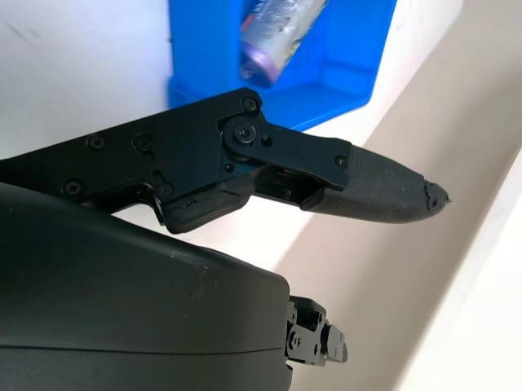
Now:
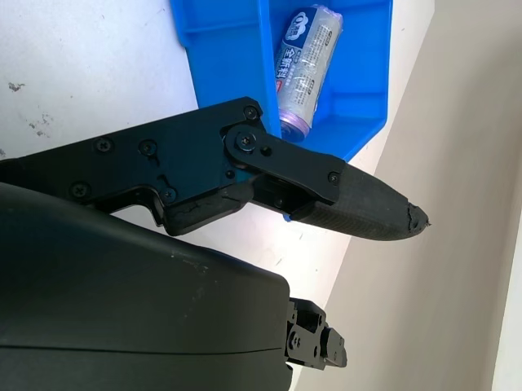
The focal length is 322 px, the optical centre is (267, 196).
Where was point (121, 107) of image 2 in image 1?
[71, 0]
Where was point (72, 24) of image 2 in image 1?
out of view
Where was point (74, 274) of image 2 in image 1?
on the gripper
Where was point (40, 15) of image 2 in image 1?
out of view
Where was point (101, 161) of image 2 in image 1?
on the gripper
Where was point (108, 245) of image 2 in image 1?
on the gripper
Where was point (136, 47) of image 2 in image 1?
out of view
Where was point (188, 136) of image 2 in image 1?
on the gripper
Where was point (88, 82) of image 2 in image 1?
out of view
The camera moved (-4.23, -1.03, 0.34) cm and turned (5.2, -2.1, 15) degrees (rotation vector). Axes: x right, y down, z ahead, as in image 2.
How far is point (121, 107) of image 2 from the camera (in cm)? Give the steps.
Same point in image 1: (71, 0)
Lens distortion: small
Without the rotation = (71, 0) rotated by (-5.2, 2.1, -15) degrees = (57, 93)
Disparity in x = 57 - 121 = -64 px
Pixels from centre = 57 - 267 = -210 px
Depth = (focal length * move right - pixels from centre * move ahead) / disparity = (322 * (-4.23) - (-210) * 0.34) / (-64) = (-1362.06 - (-71.4)) / (-64) = -1290.66 / (-64) = 20.2 cm
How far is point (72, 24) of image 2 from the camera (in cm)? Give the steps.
Same point in image 1: out of view, so can't triangulate
Estimated depth ≈ 16.7 cm
